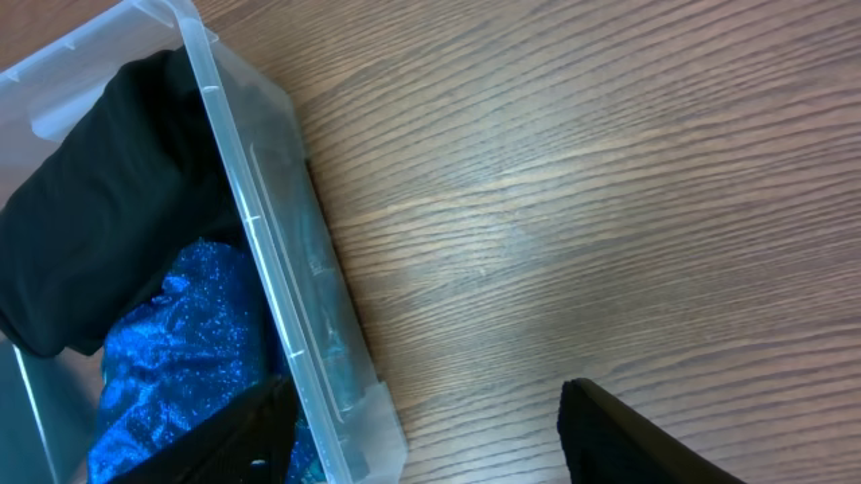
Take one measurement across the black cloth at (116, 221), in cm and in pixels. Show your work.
Real size ≈ 10.4 cm
Edges: (60, 146), (161, 281)
Apparent size = sqrt((161 - 60)^2 + (281 - 146)^2) = 169 px
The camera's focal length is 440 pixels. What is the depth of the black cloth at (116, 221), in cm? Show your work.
Distance = focal length * real size / apparent size = 440 * 10.4 / 169 = 27.1 cm
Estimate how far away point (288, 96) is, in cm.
38.6
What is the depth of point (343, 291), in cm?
37.0
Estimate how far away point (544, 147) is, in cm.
33.7
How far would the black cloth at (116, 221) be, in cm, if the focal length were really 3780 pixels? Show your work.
Distance = focal length * real size / apparent size = 3780 * 10.4 / 169 = 232.6 cm
